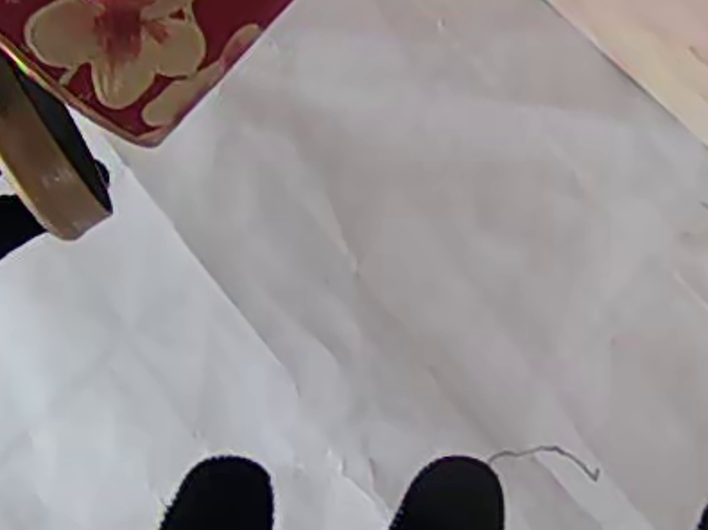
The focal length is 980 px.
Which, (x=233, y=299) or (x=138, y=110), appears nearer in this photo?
(x=138, y=110)

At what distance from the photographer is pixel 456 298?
0.511 meters

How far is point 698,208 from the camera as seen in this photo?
1.644 ft

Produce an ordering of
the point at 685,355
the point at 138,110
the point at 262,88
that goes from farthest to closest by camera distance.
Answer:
the point at 262,88 → the point at 685,355 → the point at 138,110

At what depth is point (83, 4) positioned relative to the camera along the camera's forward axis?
0.279 m

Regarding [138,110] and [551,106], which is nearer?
[138,110]

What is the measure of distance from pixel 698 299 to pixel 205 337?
10.14 inches

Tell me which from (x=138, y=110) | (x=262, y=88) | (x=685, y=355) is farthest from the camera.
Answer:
(x=262, y=88)

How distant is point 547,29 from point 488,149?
0.073 metres

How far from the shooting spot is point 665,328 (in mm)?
491

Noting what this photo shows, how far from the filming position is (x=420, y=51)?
1.778 feet

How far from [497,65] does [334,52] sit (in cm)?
9.1

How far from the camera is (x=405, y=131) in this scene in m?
0.534

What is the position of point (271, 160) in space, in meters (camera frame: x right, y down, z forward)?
(-0.045, -0.057, 0.545)

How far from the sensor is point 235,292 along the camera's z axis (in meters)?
0.533

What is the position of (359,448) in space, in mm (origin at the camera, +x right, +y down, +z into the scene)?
(3, 96, 504)

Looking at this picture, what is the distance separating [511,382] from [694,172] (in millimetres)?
143

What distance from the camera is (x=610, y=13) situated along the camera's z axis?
1.490 feet

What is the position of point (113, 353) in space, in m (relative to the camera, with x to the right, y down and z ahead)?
(-0.133, 0.050, 0.543)

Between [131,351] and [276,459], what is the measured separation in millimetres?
103

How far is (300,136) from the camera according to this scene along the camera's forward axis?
544mm

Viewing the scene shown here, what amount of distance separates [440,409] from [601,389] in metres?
0.081
